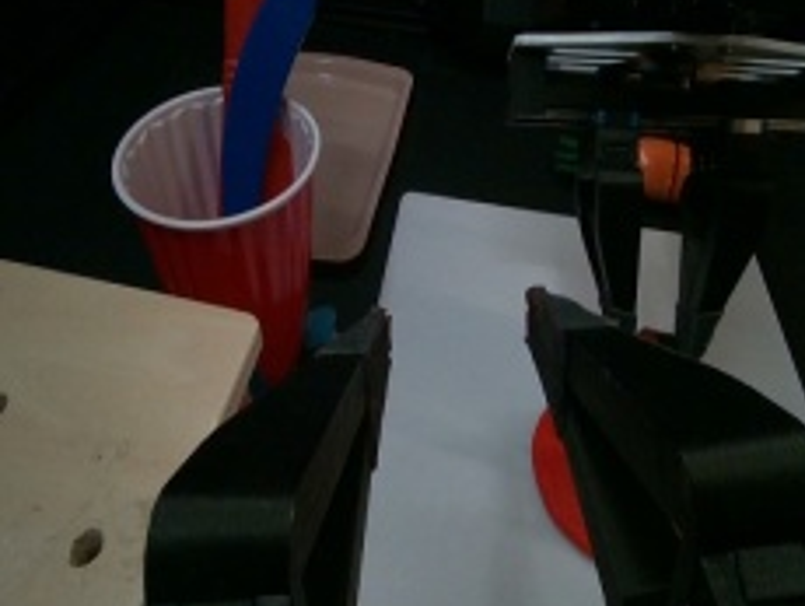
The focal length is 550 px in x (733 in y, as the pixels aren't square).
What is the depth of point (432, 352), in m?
0.335
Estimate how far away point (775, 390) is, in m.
0.333
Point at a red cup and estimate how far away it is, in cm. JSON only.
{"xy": [166, 169], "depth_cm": 28.5}
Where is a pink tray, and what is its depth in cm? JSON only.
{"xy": [358, 106], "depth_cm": 49.1}
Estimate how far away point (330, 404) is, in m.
0.094
